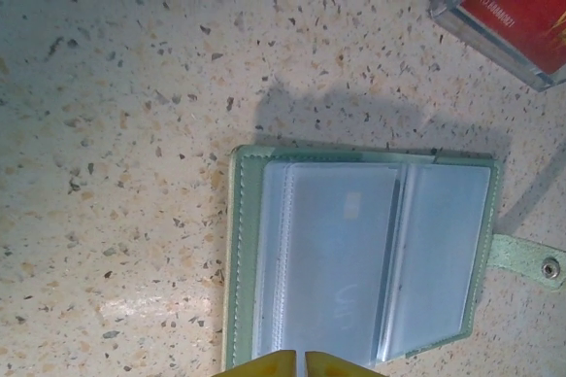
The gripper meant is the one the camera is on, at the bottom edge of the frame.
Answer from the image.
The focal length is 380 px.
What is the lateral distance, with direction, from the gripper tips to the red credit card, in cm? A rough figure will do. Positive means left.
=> -11
